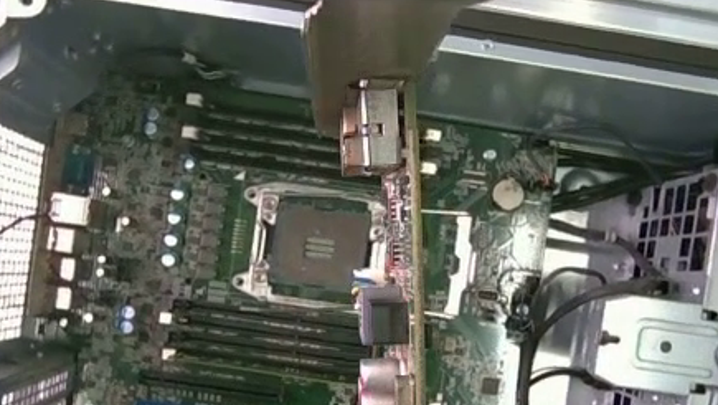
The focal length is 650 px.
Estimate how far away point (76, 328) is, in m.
0.410
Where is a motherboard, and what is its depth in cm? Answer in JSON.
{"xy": [222, 257], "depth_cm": 41.1}
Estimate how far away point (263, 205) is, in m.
0.408
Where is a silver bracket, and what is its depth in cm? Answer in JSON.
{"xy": [662, 347], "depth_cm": 33.9}
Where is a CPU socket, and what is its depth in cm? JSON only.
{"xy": [317, 233], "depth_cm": 41.1}
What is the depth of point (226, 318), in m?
0.412
